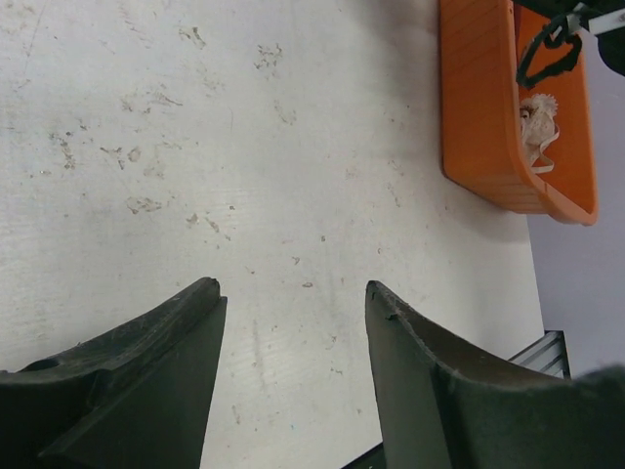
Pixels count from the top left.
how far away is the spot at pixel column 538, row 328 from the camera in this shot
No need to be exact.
68 cm

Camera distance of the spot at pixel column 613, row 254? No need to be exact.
66 cm

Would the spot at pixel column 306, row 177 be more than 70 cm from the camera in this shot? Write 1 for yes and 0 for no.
0

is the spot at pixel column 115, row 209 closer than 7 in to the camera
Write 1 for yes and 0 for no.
0

